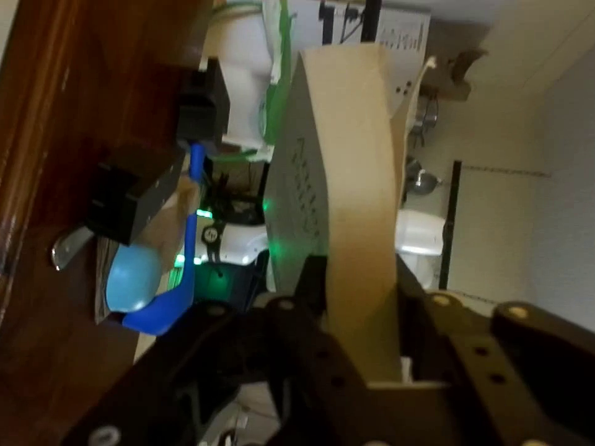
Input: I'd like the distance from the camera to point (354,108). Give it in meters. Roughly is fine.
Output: 0.16 m.
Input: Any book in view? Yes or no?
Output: Yes.
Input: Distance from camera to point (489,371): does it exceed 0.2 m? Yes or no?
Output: No.
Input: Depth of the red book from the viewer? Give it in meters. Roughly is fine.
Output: No red book visible.
